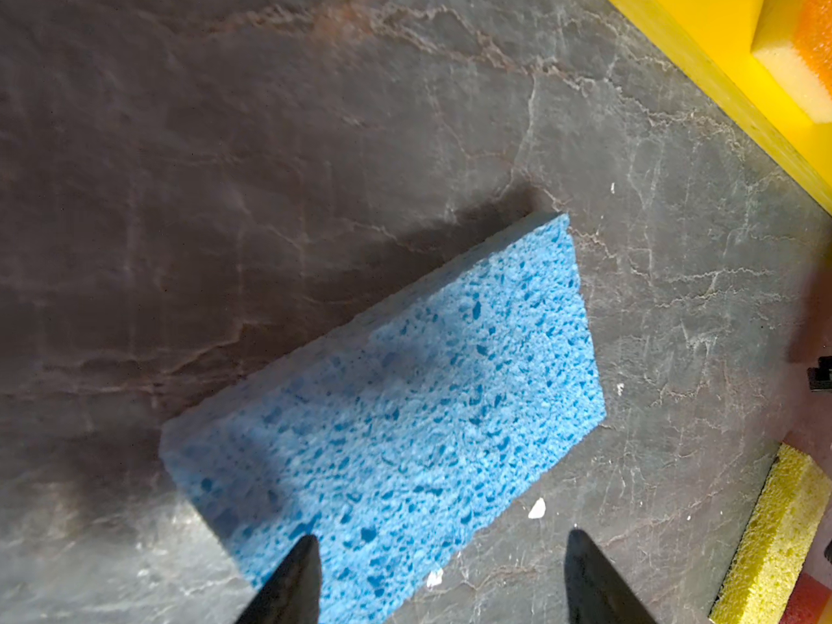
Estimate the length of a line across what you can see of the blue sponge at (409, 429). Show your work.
Physical span ~ 11.7 cm
Edges: (234, 557), (582, 304)
Span in the image = sqrt((582 - 234)**2 + (557 - 304)**2) = 430 px
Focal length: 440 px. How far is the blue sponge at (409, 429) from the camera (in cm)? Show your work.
Depth = focal length * physical span / span in the image = 440 * 11.7 / 430 = 12.0 cm
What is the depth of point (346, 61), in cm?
10.8
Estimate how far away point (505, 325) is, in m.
0.130
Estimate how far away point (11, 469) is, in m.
0.089
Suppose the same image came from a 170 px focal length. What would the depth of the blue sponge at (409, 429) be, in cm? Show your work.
Depth = focal length * physical span / span in the image = 170 * 11.7 / 430 = 4.6 cm
